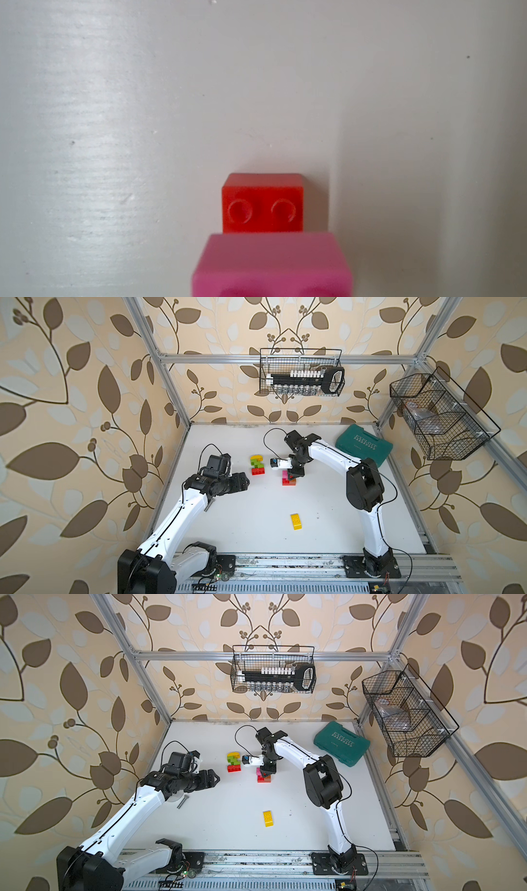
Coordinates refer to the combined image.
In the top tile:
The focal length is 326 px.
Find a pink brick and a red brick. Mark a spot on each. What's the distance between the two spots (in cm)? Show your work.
Pink brick: pixel (272, 292), depth ~ 6.5 cm
Red brick: pixel (264, 203), depth ~ 12.0 cm
Offset across the image ~ 0.9 cm
Depth offset = 12.0 - 6.5 = 5.5 cm
Straight-line distance = sqrt(offset across the image**2 + depth offset**2) = sqrt(0.9**2 + 5.5**2) = 5.6 cm
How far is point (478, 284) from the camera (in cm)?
14.8
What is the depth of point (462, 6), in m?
0.127
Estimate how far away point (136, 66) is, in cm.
13.1
